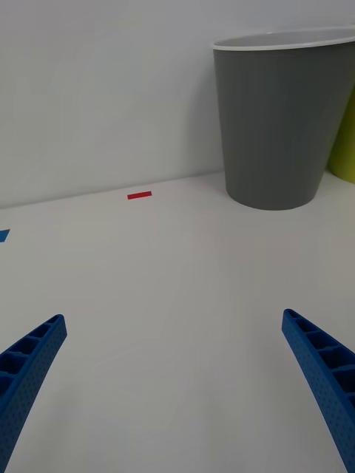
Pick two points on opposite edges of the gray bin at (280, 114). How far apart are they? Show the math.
Real span ~ 28.4 cm
Opposite edges: (283, 32), (298, 205)
Span in pixels = sqrt((298 - 283)**2 + (205 - 32)**2) = 174 px
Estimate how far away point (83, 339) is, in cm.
30.5
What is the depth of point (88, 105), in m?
0.494
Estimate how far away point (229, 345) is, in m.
0.284
